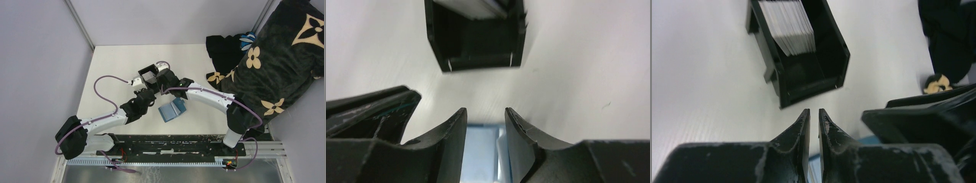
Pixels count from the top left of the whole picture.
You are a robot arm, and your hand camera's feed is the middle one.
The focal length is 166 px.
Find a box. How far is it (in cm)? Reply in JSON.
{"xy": [475, 57], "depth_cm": 24.0}
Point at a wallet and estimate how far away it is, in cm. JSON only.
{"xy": [482, 152], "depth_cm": 26.8}
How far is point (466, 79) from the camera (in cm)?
28.0
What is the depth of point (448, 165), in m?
0.077
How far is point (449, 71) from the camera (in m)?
0.253
